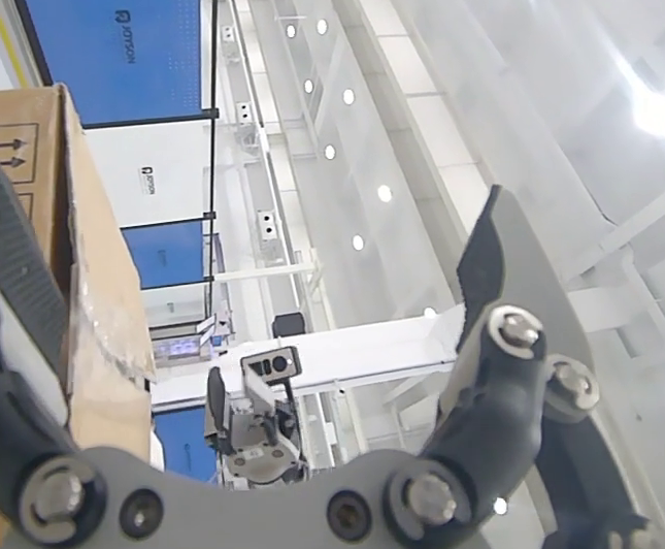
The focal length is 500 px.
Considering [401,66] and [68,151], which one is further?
[401,66]

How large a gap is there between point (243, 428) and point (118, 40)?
104.37 inches

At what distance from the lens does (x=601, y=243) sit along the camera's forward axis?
478.7 centimetres

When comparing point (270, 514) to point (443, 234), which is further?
point (443, 234)

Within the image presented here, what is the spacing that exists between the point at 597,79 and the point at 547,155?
2.696 ft

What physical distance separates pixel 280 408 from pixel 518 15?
5.362 meters

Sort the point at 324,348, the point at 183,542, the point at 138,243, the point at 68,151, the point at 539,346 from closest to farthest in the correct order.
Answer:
the point at 183,542 < the point at 539,346 < the point at 68,151 < the point at 138,243 < the point at 324,348

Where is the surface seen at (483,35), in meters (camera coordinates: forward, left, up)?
(5.150, -1.625, 2.515)

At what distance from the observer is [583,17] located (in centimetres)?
426.8

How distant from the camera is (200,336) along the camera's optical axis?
19.898ft

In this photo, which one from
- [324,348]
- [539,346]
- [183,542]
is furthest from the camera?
[324,348]

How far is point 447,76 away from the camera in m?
5.743

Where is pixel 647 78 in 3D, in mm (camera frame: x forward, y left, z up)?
(4067, -2527, 1552)

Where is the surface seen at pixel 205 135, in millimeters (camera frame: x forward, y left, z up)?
(3317, 877, 964)

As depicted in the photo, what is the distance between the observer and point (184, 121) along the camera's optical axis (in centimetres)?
314.7

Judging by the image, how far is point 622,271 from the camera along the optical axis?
4.757m

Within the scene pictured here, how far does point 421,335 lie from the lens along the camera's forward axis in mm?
5828

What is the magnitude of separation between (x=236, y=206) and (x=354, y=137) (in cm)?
194.7

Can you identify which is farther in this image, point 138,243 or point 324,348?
point 324,348

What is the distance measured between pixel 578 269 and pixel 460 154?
1690mm

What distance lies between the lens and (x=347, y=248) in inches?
289.62

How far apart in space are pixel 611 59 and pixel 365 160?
3.292m

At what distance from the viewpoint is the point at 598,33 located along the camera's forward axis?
4208mm
